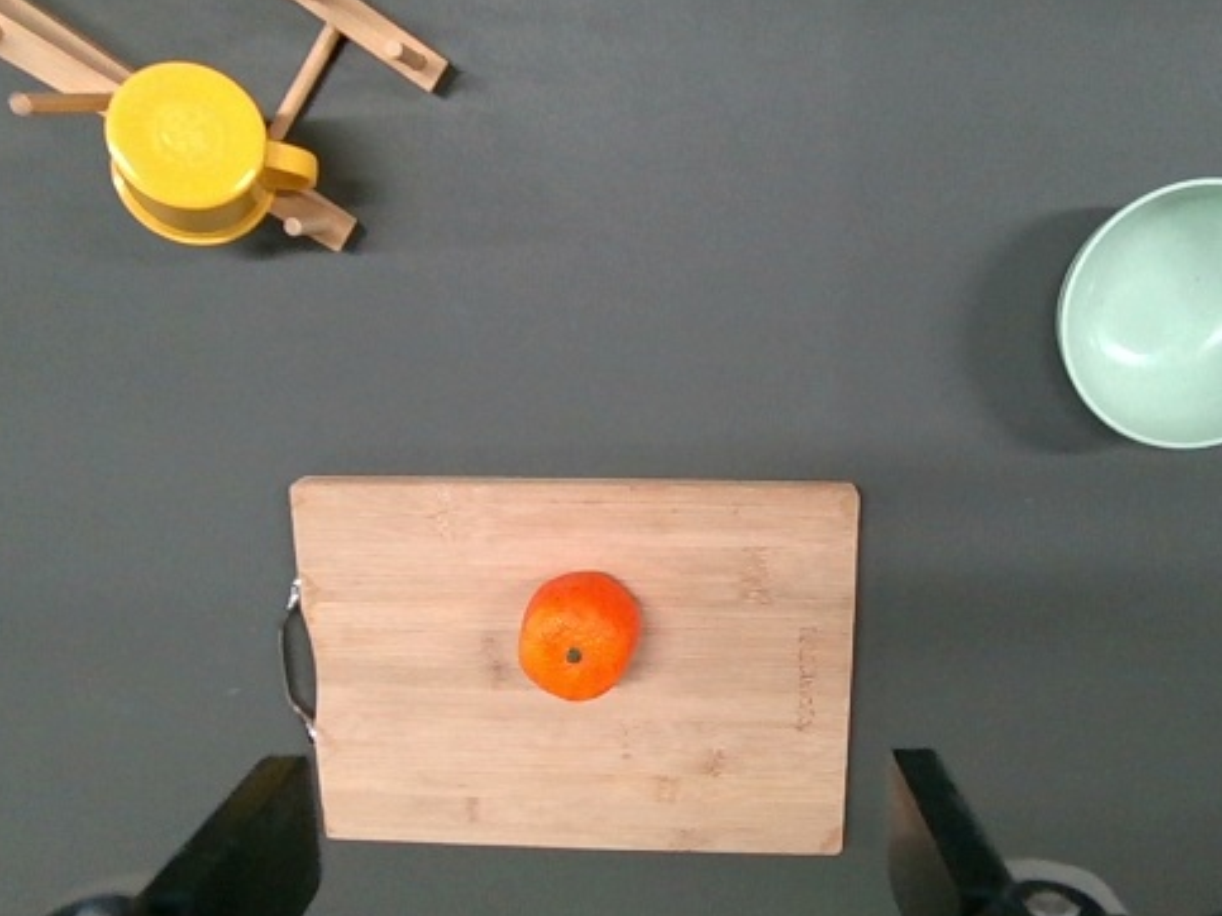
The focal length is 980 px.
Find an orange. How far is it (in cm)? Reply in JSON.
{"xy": [585, 623], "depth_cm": 52.6}
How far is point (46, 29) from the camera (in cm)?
50.5
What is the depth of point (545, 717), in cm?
59.8
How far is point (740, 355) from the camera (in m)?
0.553
